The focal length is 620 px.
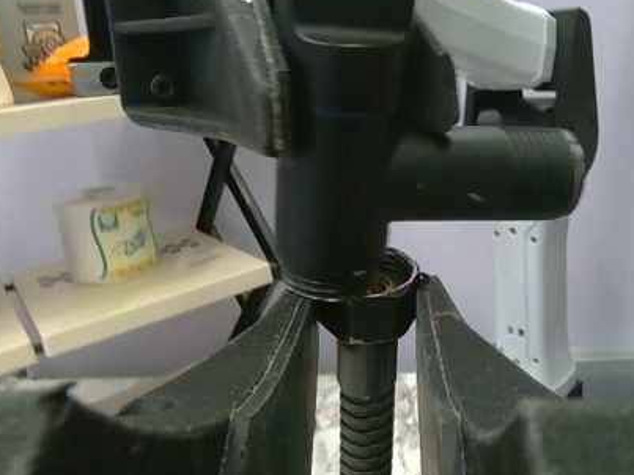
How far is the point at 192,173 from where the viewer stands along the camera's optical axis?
0.887m

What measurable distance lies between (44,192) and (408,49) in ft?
3.083

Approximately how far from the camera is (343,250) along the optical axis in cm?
11.6

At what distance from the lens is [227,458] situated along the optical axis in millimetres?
63

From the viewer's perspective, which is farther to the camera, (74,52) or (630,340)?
(630,340)

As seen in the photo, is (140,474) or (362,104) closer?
(140,474)

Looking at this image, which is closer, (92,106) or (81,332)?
(92,106)

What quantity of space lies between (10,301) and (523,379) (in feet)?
2.397

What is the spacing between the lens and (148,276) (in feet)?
2.347

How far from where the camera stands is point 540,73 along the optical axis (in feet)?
1.359

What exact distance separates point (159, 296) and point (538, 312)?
0.372 m

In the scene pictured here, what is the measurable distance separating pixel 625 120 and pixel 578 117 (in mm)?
371

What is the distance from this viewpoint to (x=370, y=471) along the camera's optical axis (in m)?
0.145

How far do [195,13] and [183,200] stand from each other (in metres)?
0.780

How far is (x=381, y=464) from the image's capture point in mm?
146

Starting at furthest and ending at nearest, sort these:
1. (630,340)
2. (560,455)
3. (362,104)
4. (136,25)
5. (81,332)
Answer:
(630,340) > (81,332) > (136,25) > (362,104) > (560,455)

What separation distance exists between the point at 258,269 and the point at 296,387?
58.4cm

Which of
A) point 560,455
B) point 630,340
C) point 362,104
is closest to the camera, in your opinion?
point 560,455

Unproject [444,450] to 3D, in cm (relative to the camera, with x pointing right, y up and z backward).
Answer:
(1.4, -2.3, -6.5)

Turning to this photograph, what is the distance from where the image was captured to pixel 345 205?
0.370 feet

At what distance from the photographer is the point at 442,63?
0.108 m

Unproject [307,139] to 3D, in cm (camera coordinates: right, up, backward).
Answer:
(-0.1, 1.7, -10.8)

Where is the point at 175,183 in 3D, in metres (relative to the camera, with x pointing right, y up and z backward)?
(-0.197, 0.077, -0.898)
